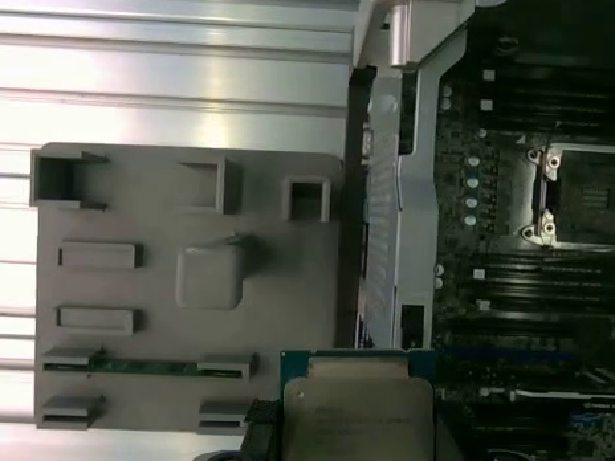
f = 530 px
The vector from the socket at pixel (x=593, y=195) to the grey fixture at pixel (x=190, y=281) has a length of 291 mm.
Between the spot at pixel (x=448, y=205) and the spot at pixel (x=378, y=232), the distance is 109 mm.
From the look of it, the grey fixture at pixel (x=190, y=281) is 246 mm from the camera.
The camera is separated from the socket at pixel (x=593, y=195) by 367 mm.
Measured from the camera, the spot at pixel (x=448, y=205) is 371 mm away.
The camera's distance to the spot at pixel (x=265, y=178) comes out to 381 mm.
Seen from the camera, of the spot at pixel (x=378, y=232) and the spot at pixel (x=286, y=421) the further one is the spot at pixel (x=378, y=232).
